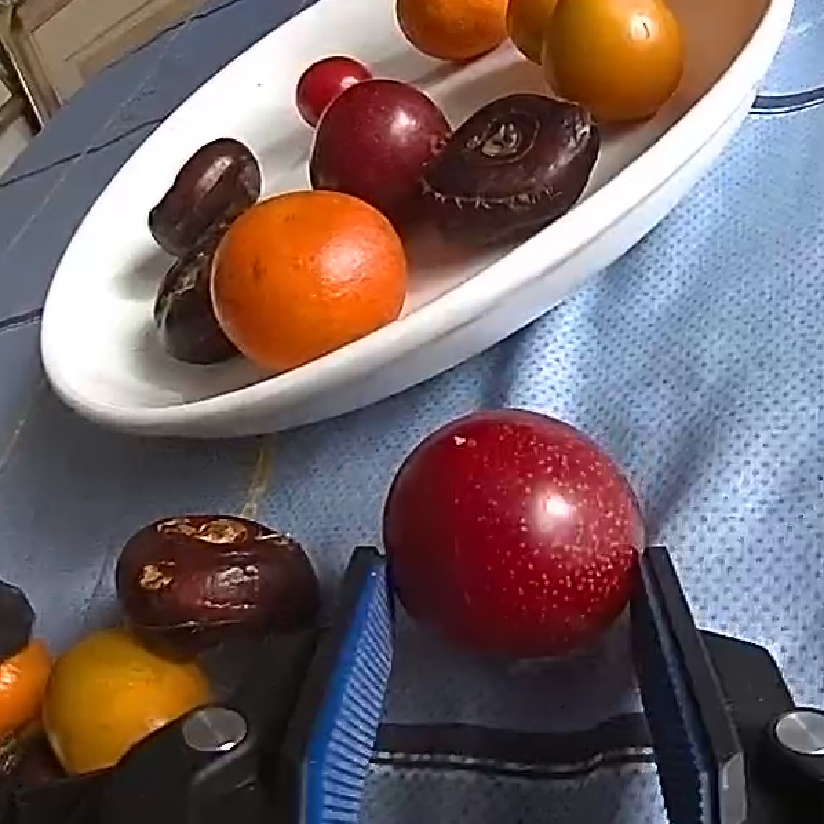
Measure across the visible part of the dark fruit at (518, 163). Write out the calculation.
Actual span ≈ 4.4 cm
Edges: (436, 225), (586, 113)
Span in pixels = √((586 − 436)² + (225 − 113)²) = 187 px
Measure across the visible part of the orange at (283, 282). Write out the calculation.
Actual span ≈ 4.6 cm
Edges: (216, 316), (393, 227)
Span in pixels = √((393 − 216)² + (316 − 227)²) = 198 px
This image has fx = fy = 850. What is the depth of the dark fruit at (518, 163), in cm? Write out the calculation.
Distance = focal length × actual span / span in pixels = 850 × 4.4 / 187 = 20.0 cm
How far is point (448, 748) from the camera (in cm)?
13.5
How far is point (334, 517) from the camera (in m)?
0.18
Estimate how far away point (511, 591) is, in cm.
11.1
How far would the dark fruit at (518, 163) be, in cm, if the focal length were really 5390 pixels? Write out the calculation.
Distance = focal length × actual span / span in pixels = 5390 × 4.4 / 187 = 126.8 cm
